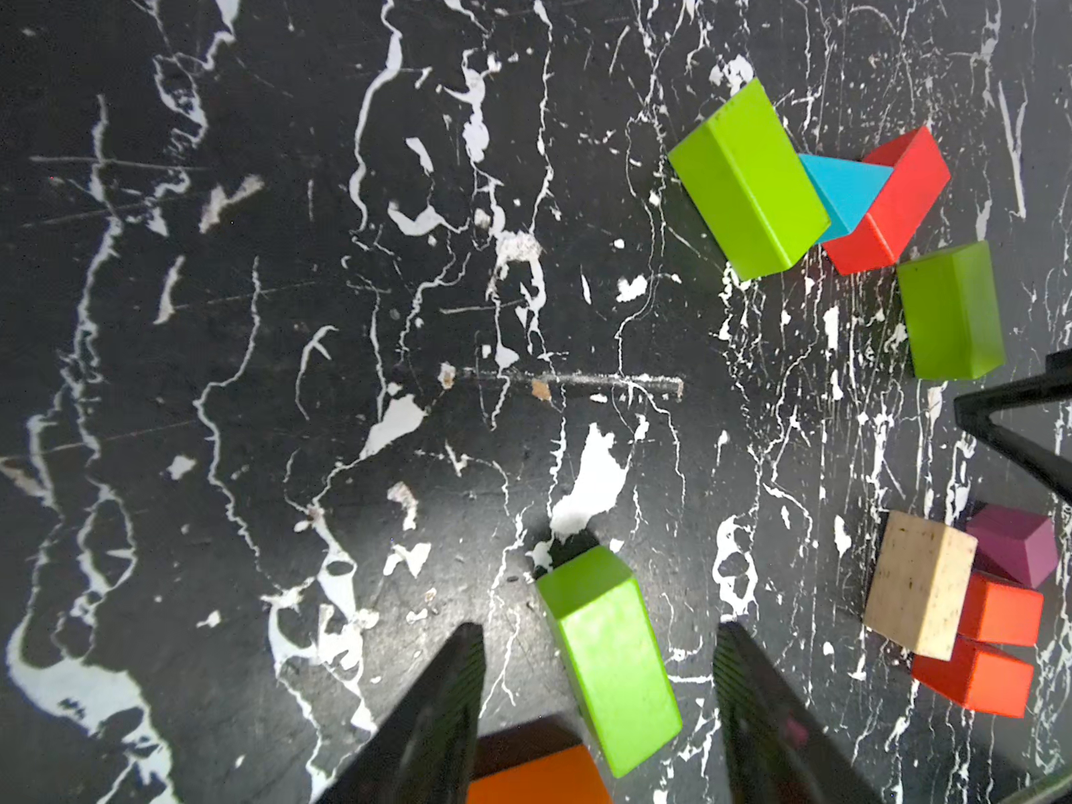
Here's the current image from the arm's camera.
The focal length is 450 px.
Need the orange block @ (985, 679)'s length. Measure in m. Approximately 0.062 meters.
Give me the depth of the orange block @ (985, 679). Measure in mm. 231 millimeters, roughly.
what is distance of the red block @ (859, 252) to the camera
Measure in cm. 20.3 centimeters or so.
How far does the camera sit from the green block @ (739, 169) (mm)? It's 160 millimeters away.
